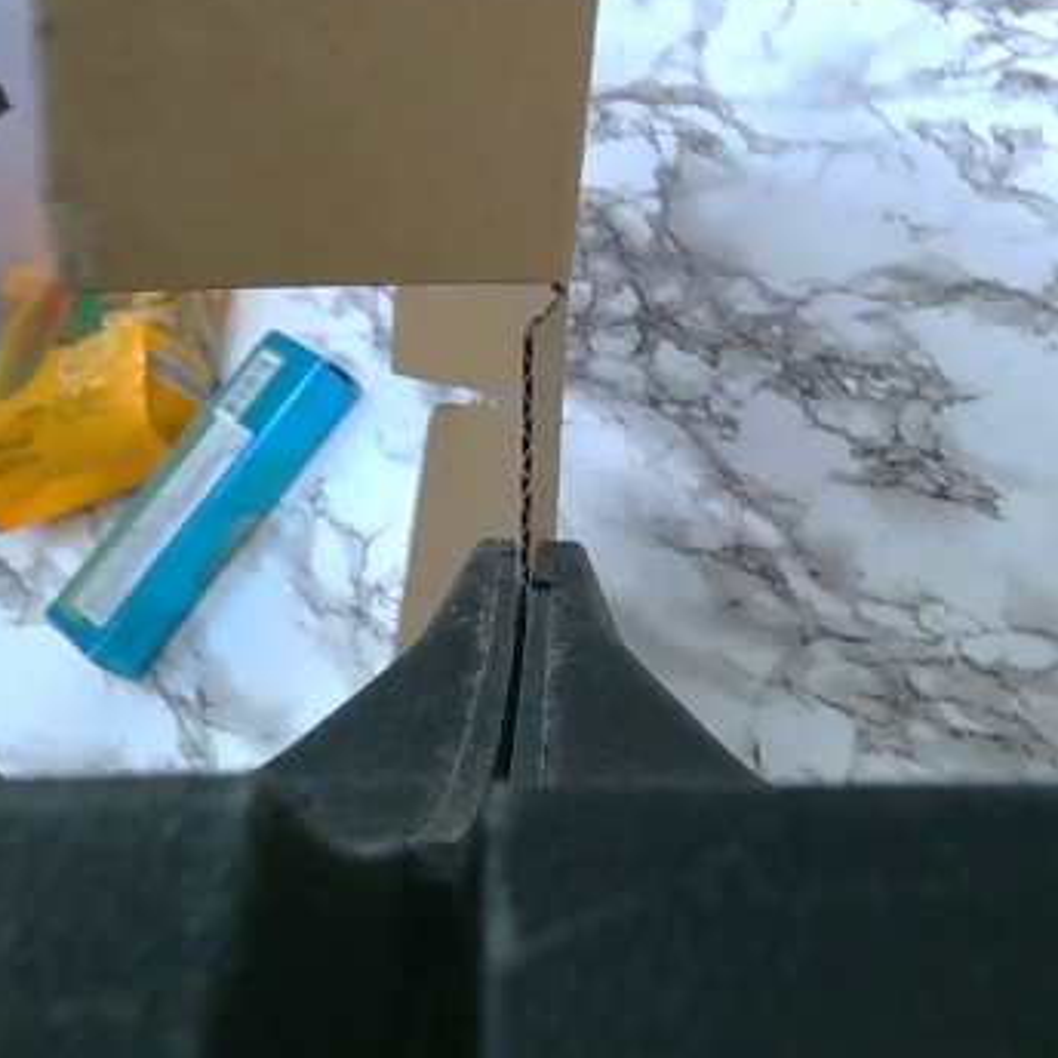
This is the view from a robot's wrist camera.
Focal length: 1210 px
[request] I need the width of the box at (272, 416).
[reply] Around 5.5 cm
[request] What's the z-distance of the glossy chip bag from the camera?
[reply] Around 63.7 cm
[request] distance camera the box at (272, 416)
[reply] Around 61.7 cm
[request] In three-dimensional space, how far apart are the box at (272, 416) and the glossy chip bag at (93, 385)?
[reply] Around 10.4 cm
